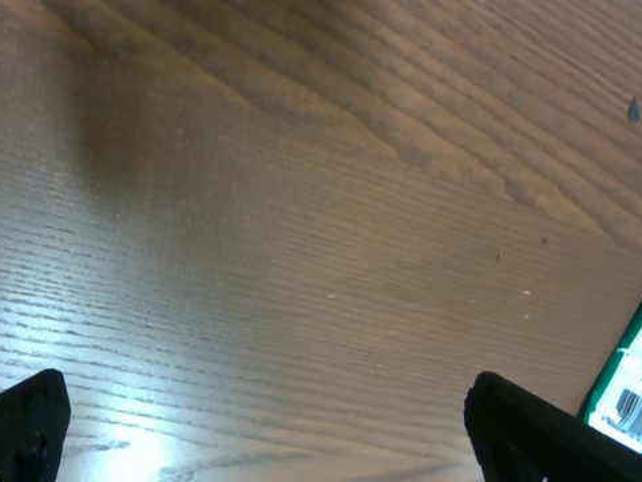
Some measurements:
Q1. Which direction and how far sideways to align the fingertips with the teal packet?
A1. 280 mm to the right

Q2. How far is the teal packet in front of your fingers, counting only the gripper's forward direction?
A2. 167 mm

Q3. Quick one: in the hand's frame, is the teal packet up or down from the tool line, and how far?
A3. 176 mm down

